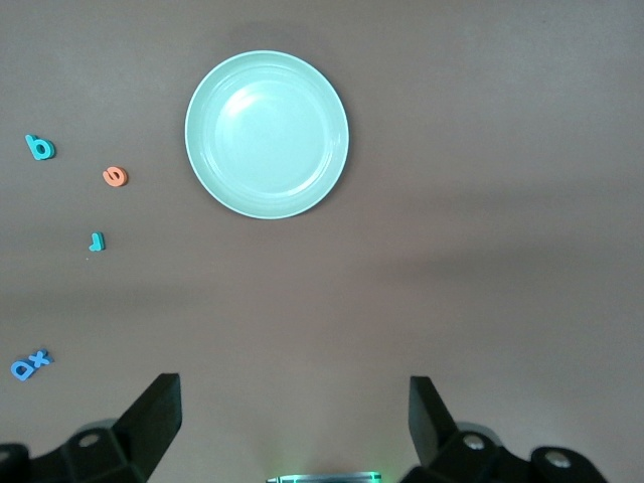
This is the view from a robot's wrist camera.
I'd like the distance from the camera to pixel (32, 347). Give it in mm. Maybe 585 mm.
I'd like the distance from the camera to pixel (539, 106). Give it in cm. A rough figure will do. Its depth is about 49 cm.
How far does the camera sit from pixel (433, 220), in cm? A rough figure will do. Estimated at 53 cm.
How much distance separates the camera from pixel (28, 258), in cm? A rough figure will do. The camera is 54 cm from pixel (28, 258).
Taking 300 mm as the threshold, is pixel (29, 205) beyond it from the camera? yes
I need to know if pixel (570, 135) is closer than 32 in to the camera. yes
